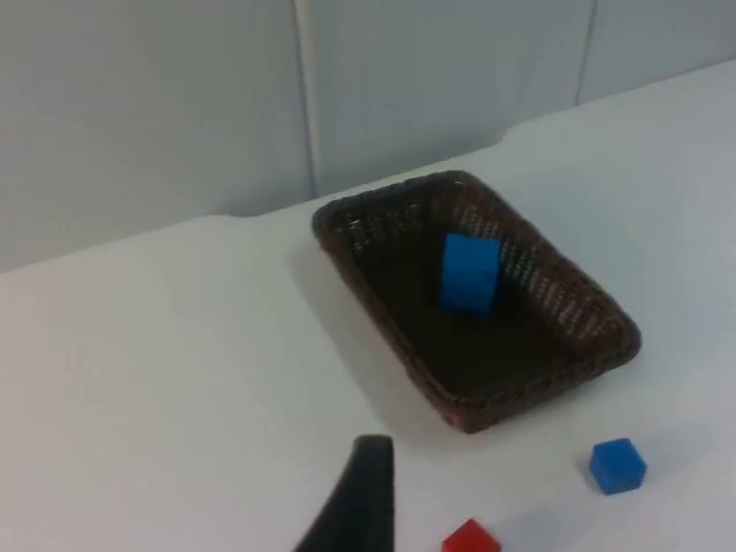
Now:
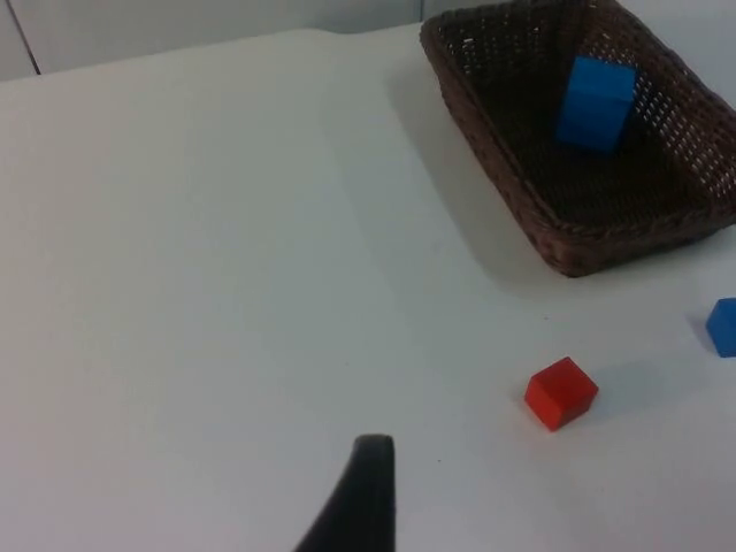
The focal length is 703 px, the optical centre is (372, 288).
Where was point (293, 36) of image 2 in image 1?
[198, 223]
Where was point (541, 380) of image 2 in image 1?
[450, 546]
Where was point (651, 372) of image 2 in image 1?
[547, 519]
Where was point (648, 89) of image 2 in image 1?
[512, 252]
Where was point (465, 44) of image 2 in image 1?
[353, 225]
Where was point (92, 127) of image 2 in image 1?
[9, 336]
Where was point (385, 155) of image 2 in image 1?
[292, 332]
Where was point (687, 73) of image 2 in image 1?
[541, 240]
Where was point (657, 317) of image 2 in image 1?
[546, 464]
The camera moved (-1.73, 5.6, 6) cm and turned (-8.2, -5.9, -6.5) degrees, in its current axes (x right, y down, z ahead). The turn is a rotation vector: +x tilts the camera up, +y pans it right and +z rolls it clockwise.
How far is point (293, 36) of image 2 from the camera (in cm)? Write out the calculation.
Same point in image 1: (198, 223)
Lens distortion: small
With the camera's turn undone = (198, 223) rotated by (8.2, 5.9, 6.5) degrees = (284, 106)
Disparity in y = 106 - 36 = 70 px
Pixels from centre = 106 - 288 = -182 px
Depth = (focal length · move down - pixels from centre · move ahead) / disparity = (703 · 5.6 - (-182) · 6) / 70 = (3936.8 - (-1092)) / 70 = 5028.8 / 70 = 71.8 cm
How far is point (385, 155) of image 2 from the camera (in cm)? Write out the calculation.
Same point in image 1: (292, 332)
Lens distortion: small
With the camera's turn undone = (292, 332) rotated by (8.2, 5.9, 6.5) degrees = (366, 226)
Disparity in y = 226 - 155 = 71 px
Pixels from centre = 226 - 288 = -62 px
Depth = (focal length · move down - pixels from centre · move ahead) / disparity = (703 · 5.6 - (-62) · 6) / 71 = (3936.8 - (-372)) / 71 = 4308.8 / 71 = 60.7 cm
